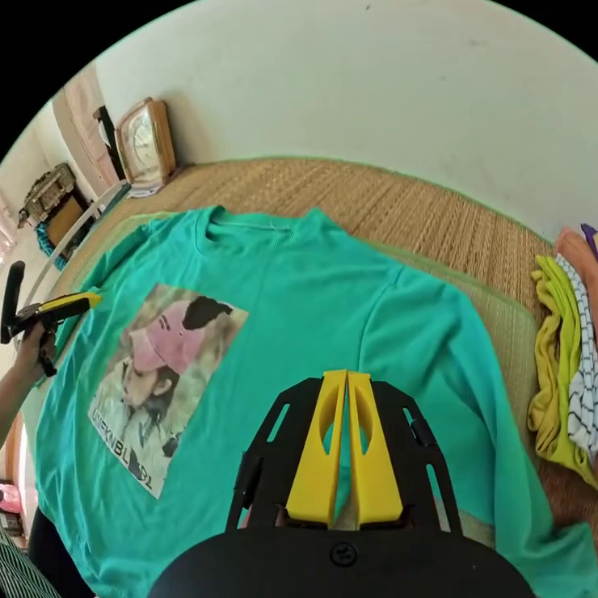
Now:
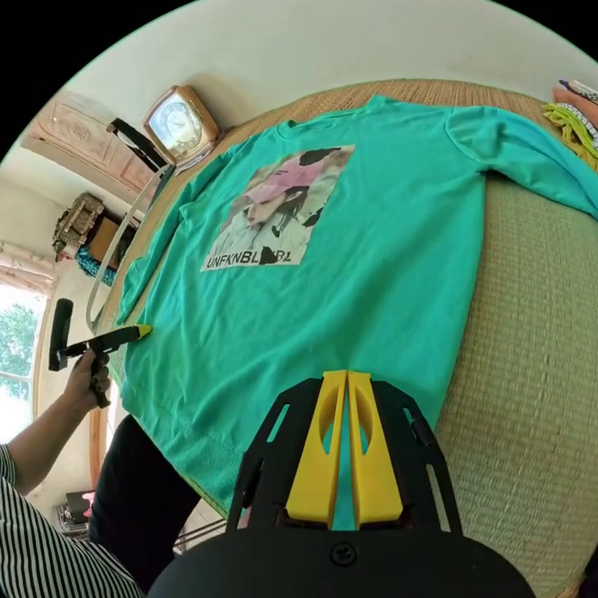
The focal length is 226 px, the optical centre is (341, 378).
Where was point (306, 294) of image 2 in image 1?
[164, 536]
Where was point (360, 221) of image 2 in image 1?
[209, 485]
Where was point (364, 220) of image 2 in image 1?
[213, 485]
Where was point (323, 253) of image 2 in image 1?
[176, 503]
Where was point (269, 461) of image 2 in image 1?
on the gripper
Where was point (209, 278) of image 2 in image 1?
[94, 438]
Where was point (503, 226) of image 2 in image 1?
hidden
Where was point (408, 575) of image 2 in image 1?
on the gripper
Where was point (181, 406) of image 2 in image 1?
[88, 551]
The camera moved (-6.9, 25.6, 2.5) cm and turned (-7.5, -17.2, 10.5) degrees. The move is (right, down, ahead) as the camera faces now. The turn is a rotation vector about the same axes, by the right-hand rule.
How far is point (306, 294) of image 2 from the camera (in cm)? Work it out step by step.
Match in image 1: (164, 536)
Lens distortion: too large to triangulate
Estimated depth ≈ 20.9 cm
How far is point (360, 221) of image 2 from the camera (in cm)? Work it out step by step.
Match in image 1: (209, 485)
Lens distortion: too large to triangulate
Estimated depth ≈ 20.2 cm
